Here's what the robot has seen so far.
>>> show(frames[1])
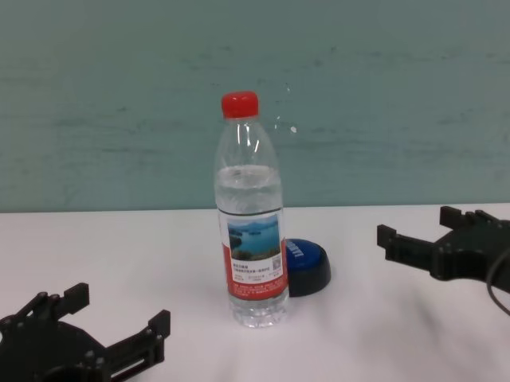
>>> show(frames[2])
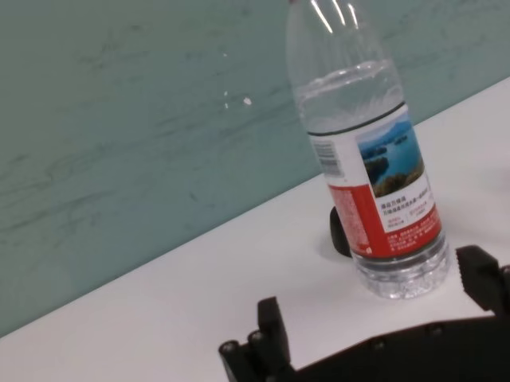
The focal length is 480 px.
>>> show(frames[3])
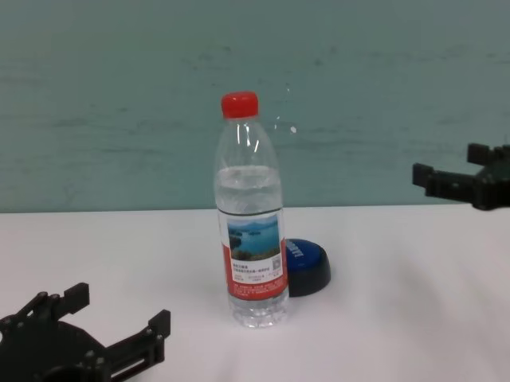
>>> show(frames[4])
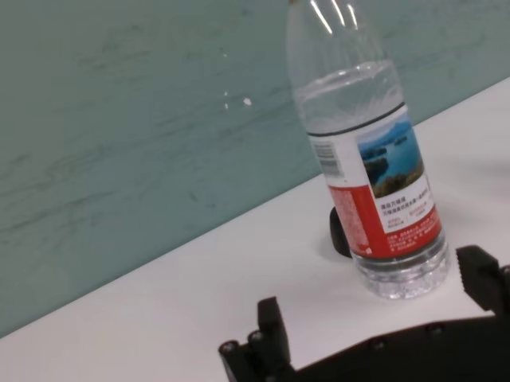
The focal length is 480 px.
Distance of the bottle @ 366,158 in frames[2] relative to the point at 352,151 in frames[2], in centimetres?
0.9 centimetres
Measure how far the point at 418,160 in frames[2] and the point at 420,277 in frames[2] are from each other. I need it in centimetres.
7.7 centimetres
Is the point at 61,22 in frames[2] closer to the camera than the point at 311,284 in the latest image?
no
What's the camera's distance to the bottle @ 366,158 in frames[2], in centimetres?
28.1 centimetres
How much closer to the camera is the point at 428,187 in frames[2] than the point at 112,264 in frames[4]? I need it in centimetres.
23.6 centimetres
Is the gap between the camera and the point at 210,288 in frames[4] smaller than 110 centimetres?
yes
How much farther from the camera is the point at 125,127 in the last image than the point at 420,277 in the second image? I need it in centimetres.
20.7 centimetres
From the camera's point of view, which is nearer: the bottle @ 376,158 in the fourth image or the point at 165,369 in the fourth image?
the bottle @ 376,158 in the fourth image
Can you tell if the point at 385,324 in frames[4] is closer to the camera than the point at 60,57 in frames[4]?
yes
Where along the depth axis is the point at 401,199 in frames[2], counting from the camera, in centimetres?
28.8 centimetres
